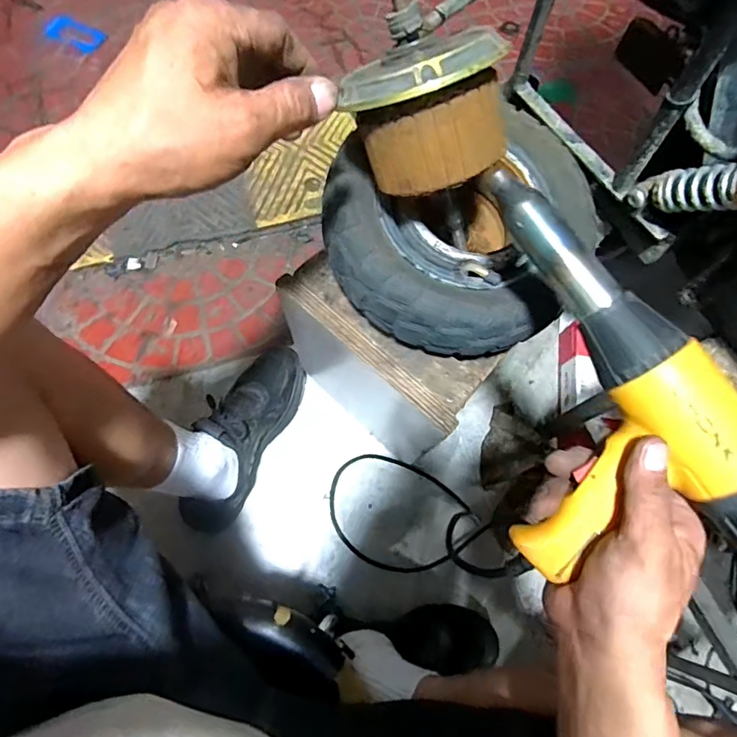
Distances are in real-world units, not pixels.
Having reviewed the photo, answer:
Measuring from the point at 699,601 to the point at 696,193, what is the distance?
0.454 metres

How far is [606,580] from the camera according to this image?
27.7 cm

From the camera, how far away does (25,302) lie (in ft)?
0.795

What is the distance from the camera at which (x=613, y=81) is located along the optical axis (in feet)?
3.329

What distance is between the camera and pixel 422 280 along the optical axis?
386 mm

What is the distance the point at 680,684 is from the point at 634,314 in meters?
0.679

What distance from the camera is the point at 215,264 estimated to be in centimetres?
87.6

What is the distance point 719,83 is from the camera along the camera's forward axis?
0.369 meters

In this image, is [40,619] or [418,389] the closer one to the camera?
[40,619]

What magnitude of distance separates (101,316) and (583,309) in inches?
31.21

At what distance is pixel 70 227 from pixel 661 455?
33.9 centimetres

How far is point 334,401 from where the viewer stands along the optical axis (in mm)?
781

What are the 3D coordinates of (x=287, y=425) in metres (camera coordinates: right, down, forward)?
(-0.126, 0.088, 0.759)

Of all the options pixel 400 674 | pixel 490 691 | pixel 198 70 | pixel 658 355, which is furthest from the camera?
pixel 400 674

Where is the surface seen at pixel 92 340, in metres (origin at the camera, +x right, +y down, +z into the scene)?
(-0.460, -0.047, 0.814)

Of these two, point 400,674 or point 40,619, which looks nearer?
point 40,619

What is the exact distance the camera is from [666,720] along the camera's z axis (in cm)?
27.1

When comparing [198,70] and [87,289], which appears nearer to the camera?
[198,70]

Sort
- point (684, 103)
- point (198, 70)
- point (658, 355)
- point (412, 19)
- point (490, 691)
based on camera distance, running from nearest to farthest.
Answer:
point (198, 70) → point (658, 355) → point (412, 19) → point (684, 103) → point (490, 691)

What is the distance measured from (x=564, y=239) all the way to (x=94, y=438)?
394 millimetres

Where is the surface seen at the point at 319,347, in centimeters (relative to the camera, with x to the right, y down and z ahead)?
(-7.7, -3.4, 77.3)

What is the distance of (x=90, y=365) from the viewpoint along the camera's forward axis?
40.3 centimetres

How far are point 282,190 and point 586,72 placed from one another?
2.369ft
